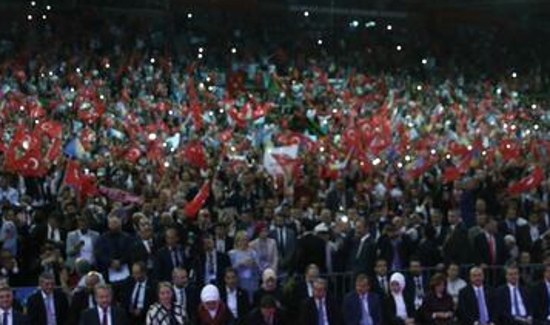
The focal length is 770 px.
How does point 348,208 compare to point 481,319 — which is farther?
point 348,208

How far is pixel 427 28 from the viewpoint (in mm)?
29039

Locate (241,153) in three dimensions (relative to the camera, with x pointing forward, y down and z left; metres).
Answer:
(15.33, -0.18, 0.65)

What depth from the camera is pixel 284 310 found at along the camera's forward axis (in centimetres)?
868

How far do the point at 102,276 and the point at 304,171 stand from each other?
601cm

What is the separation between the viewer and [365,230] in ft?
34.5

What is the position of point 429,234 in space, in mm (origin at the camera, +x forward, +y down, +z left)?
(11342, 1086, -2313)

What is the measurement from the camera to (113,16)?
993 inches

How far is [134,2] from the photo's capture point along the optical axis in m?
25.7

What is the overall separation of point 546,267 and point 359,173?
5.64 metres

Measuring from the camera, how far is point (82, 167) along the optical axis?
1303 cm

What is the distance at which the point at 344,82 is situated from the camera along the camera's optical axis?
22766mm

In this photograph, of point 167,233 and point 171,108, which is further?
point 171,108

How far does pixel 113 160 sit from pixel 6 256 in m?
5.13

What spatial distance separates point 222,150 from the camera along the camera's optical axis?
50.4ft

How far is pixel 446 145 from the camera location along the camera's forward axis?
15826mm

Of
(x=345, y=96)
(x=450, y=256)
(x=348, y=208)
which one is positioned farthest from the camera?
(x=345, y=96)

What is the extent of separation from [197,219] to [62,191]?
2.37m

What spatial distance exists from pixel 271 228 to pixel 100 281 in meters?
3.09

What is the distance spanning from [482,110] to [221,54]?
27.5 ft

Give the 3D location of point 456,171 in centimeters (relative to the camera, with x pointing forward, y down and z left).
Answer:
(1431, 18, -344)

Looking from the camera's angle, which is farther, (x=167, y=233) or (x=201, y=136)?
(x=201, y=136)

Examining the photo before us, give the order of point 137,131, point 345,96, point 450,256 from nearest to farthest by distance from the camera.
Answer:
point 450,256
point 137,131
point 345,96
